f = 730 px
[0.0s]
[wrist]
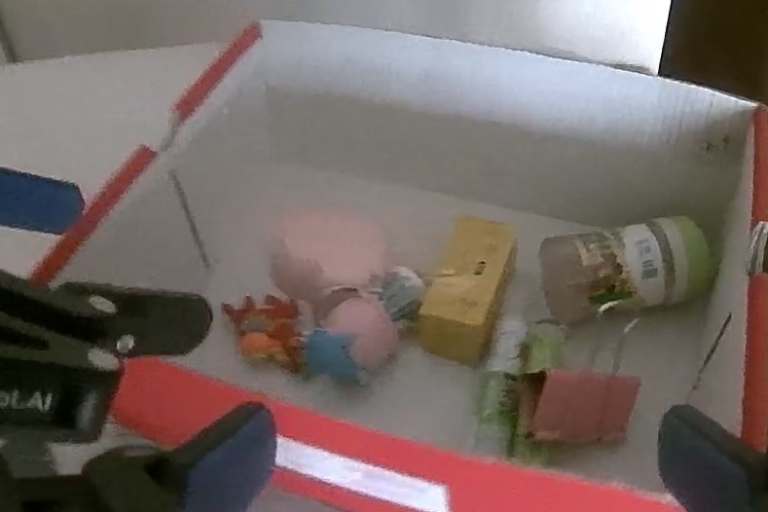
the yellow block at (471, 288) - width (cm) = 4
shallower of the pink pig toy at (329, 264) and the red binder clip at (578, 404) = red binder clip
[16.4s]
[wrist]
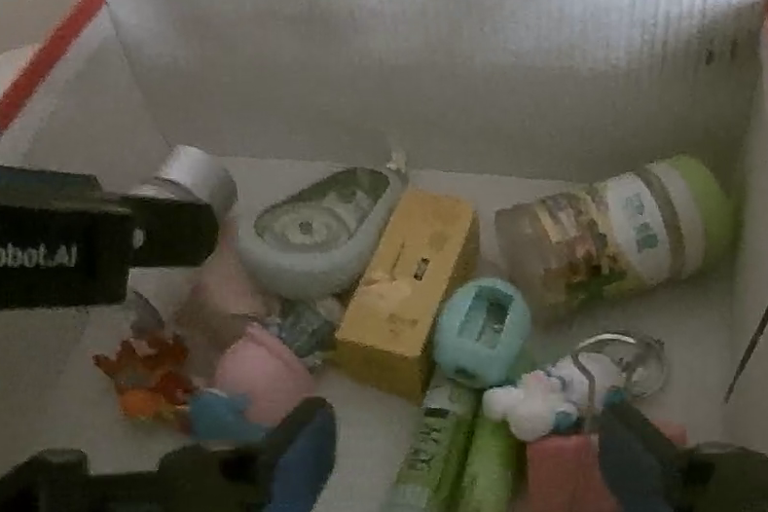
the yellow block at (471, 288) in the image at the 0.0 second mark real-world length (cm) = 8
